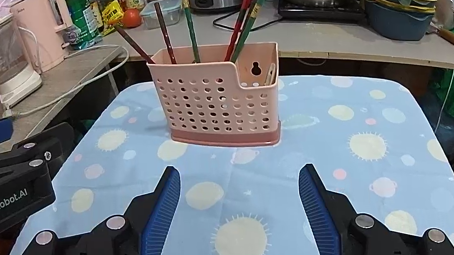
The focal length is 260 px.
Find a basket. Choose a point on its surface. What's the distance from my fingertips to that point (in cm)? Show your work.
Where the fingertips would meet: at (241, 179), depth ≈ 12.9 cm
Basket: at (215, 101), depth ≈ 36.4 cm
Ahead = object depth - fingertip depth = 36.4 - 12.9 = 23.5 cm
Right of the fingertips ≈ -3.4 cm
Down from the fingertips ≈ -4.6 cm
Total distance = √(ahead² + right² + down²) = √(23.5² + (-3.4)² + (-4.6)²) = 24.2 cm
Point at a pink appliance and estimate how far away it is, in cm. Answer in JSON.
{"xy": [41, 15], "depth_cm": 55.4}
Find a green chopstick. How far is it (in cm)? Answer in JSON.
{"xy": [187, 15], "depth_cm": 36.8}
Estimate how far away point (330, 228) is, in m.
0.077
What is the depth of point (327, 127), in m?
0.413
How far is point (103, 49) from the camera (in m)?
0.670
